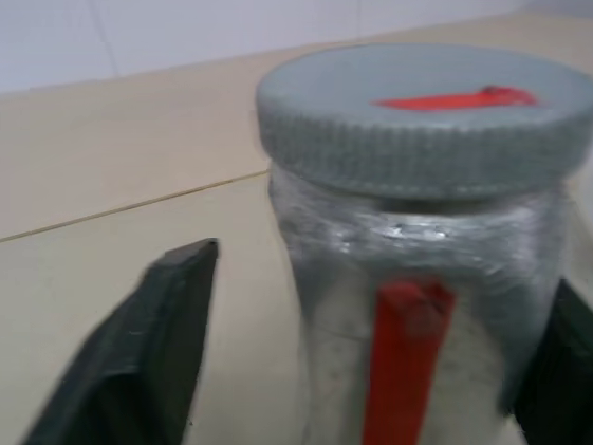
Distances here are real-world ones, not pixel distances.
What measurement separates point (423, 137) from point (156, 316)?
0.048 metres

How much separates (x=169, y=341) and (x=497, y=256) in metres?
0.051

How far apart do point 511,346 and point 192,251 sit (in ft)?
0.202

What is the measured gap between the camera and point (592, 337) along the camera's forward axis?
6.3 centimetres

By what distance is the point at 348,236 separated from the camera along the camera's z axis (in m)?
0.056

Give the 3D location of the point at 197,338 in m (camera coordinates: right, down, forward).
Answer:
(-0.019, 0.022, 0.080)

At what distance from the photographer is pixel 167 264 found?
0.078 meters

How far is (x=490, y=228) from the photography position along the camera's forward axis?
0.055 metres

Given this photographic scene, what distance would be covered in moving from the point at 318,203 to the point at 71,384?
44 millimetres

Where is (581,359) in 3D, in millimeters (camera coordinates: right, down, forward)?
(43, 21, 61)

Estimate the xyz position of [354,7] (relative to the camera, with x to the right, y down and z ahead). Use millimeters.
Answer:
(93, -344, 666)

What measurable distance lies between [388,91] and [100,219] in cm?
23.0

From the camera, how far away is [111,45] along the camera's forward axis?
0.565 metres

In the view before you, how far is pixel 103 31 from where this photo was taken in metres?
0.554

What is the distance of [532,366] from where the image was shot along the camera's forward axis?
69 mm

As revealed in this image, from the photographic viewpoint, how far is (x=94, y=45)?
21.97 inches

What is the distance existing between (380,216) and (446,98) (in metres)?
0.022

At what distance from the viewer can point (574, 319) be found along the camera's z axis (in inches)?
2.59
